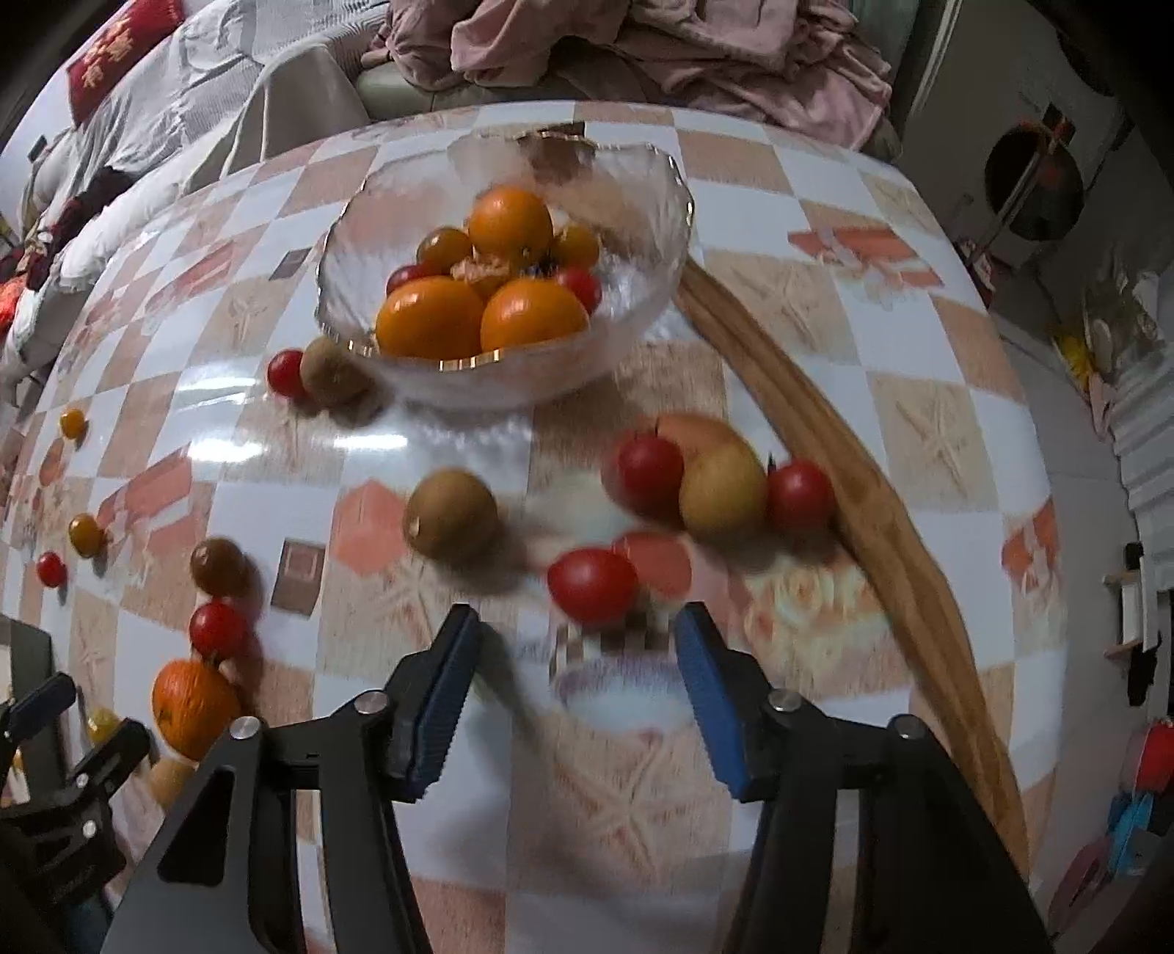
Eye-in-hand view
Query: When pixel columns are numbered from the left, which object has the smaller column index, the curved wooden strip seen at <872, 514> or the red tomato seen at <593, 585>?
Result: The red tomato.
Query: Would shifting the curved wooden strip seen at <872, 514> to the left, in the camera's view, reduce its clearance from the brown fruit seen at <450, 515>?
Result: Yes.
